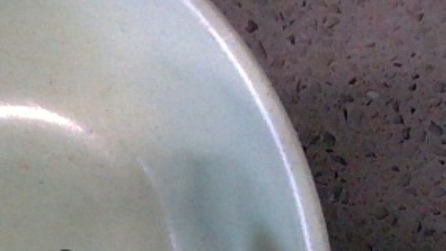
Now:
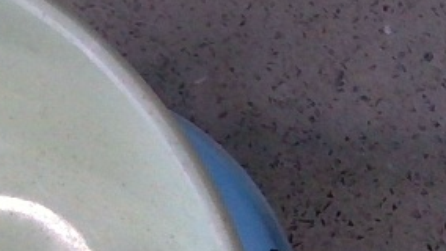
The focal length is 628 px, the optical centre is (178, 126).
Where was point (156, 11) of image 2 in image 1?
out of view
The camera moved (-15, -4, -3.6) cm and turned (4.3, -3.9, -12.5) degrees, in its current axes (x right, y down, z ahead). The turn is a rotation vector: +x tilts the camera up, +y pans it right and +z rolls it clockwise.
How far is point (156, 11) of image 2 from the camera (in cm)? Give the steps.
Match in image 1: out of view, so can't triangulate
Depth ≈ 22.9 cm
